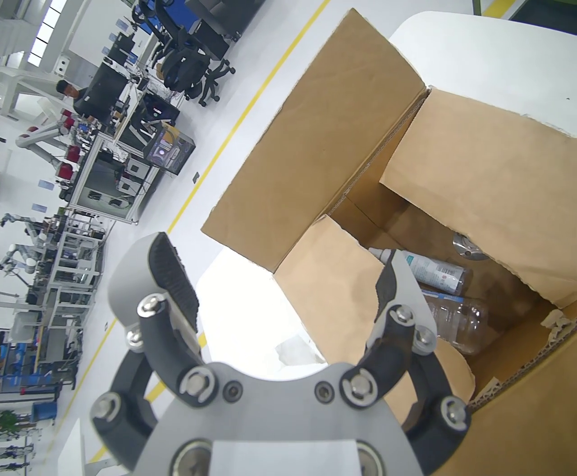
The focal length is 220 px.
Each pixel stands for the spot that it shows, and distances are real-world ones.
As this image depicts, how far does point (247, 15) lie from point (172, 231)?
2931mm

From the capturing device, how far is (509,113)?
180 millimetres

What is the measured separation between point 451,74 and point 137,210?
12.922 feet

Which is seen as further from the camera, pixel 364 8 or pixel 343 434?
pixel 364 8

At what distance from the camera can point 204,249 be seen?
1890mm

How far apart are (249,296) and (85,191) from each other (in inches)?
135.83

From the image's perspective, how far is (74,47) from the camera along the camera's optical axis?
3.85 metres

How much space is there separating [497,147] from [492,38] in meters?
0.37

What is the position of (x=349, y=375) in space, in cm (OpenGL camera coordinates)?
(2.0, -3.9, -6.1)

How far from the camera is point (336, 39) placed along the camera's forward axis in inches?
8.77

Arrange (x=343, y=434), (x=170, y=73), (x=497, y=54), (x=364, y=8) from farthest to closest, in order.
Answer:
1. (x=170, y=73)
2. (x=364, y=8)
3. (x=497, y=54)
4. (x=343, y=434)

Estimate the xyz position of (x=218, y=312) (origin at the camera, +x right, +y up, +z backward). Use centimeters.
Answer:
(-18.4, -21.0, -62.9)

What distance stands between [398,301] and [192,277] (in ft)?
6.63

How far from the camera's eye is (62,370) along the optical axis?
11.266 feet

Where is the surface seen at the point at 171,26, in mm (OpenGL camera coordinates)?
(-1130, 2204, -2038)

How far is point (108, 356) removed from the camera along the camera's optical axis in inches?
104.91

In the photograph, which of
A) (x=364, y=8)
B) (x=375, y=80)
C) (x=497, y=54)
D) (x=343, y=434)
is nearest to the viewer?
(x=343, y=434)

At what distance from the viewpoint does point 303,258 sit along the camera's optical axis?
28.6 cm

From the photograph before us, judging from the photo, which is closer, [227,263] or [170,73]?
[227,263]

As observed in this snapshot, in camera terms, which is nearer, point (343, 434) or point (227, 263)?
point (343, 434)

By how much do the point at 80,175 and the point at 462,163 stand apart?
3.79 meters

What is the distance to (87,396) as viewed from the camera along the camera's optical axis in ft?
9.38

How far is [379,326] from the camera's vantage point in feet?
0.28
